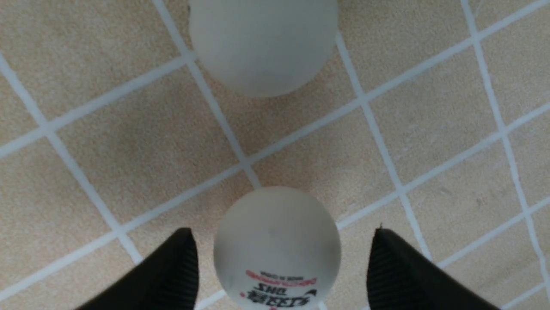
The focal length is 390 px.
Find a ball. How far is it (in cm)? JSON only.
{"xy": [277, 246], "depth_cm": 10.2}
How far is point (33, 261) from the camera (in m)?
0.124
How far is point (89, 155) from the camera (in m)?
0.121
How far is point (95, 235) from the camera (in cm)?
12.7
